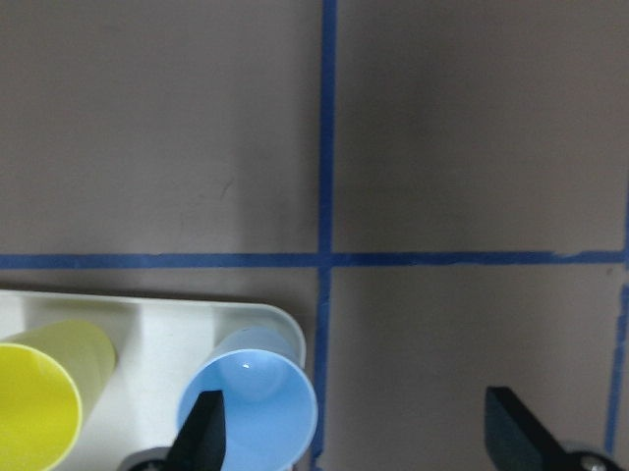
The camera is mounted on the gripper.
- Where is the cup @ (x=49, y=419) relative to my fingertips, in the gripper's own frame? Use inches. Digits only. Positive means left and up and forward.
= (6.9, -2.6, 4.3)
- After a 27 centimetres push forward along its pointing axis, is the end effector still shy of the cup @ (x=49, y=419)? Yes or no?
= no
